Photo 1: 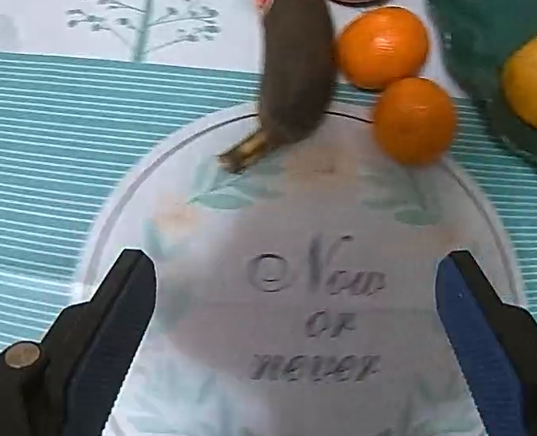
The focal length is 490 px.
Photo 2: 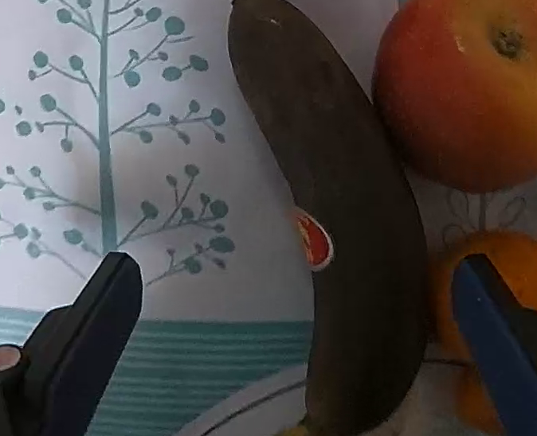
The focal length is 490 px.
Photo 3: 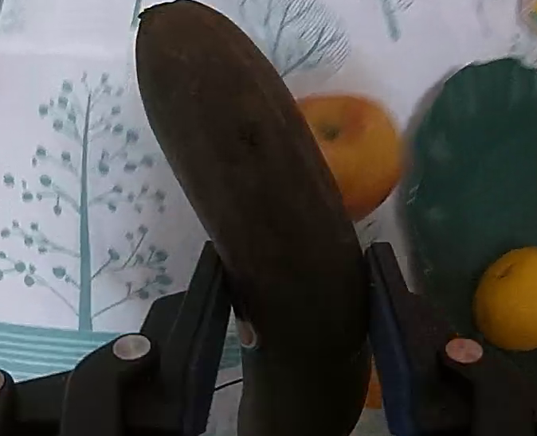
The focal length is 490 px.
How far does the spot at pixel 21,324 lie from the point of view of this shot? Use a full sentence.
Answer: Looking through the camera, the spot at pixel 21,324 is about 8 inches away.
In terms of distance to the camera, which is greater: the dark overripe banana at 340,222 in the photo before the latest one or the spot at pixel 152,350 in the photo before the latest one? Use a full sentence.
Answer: Of the dark overripe banana at 340,222 in the photo before the latest one and the spot at pixel 152,350 in the photo before the latest one, the camera is farther from the spot at pixel 152,350 in the photo before the latest one.
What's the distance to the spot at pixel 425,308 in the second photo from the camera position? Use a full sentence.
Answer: In camera coordinates, the spot at pixel 425,308 in the second photo has a depth of 5 inches.
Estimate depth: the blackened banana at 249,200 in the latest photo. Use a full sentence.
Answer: In camera coordinates, the blackened banana at 249,200 in the latest photo has a depth of 4 inches.
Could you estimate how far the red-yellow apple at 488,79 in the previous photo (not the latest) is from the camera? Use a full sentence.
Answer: The distance from the camera to the red-yellow apple at 488,79 in the previous photo (not the latest) is 4 inches.
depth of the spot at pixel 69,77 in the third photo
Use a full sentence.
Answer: The distance between the camera and the spot at pixel 69,77 in the third photo comes out to 9 inches.
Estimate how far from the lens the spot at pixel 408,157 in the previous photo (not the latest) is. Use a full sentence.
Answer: In camera coordinates, the spot at pixel 408,157 in the previous photo (not the latest) has a depth of 5 inches.
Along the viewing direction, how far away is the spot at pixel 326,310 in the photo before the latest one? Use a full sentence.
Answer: The distance between the camera and the spot at pixel 326,310 in the photo before the latest one comes out to 5 inches.
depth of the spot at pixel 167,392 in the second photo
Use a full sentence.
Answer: The z-distance from the camera to the spot at pixel 167,392 in the second photo is 6 inches.
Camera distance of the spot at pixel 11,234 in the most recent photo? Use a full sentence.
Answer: The estimated depth of the spot at pixel 11,234 in the most recent photo from the camera is 8 inches.
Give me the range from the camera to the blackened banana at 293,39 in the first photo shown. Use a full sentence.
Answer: Along the camera's viewing axis, the blackened banana at 293,39 in the first photo shown is 8 inches out.
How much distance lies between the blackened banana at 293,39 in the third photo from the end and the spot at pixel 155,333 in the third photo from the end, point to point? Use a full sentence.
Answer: Between the blackened banana at 293,39 in the third photo from the end and the spot at pixel 155,333 in the third photo from the end, the distance is 6 inches.
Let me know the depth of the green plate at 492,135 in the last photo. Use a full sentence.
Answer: The green plate at 492,135 in the last photo appears at a camera distance of 12 inches.
